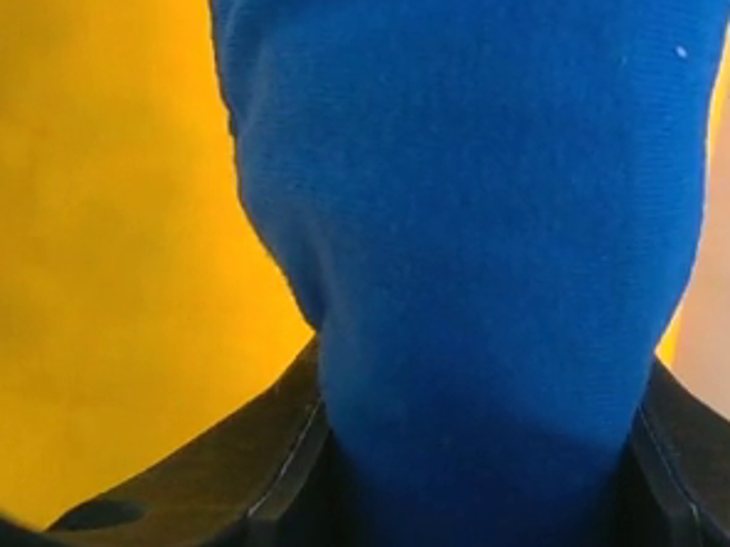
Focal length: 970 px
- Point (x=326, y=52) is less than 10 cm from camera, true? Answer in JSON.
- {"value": true}
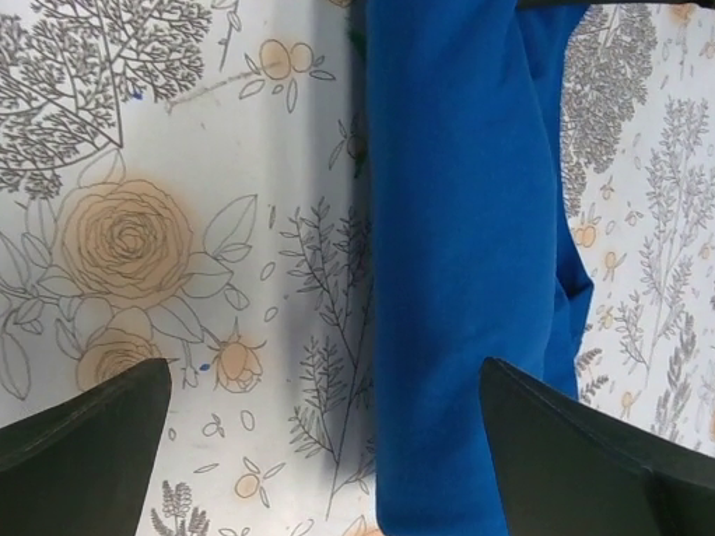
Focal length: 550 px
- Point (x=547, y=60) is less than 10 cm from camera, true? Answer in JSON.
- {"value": false}
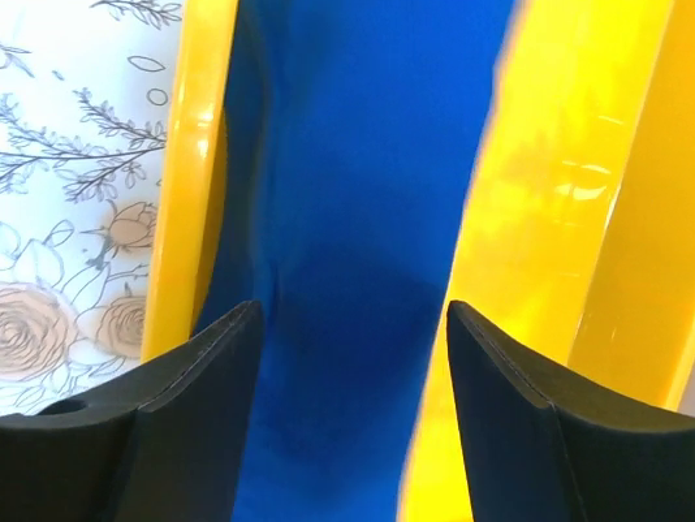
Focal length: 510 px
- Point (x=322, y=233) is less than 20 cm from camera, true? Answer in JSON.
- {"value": true}
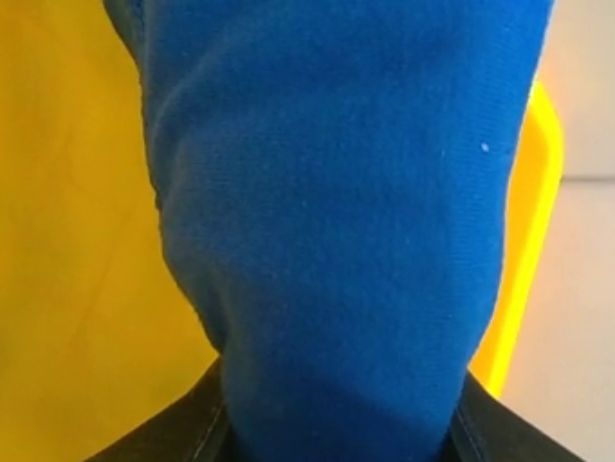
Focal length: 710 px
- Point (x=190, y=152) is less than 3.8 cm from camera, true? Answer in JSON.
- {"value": false}
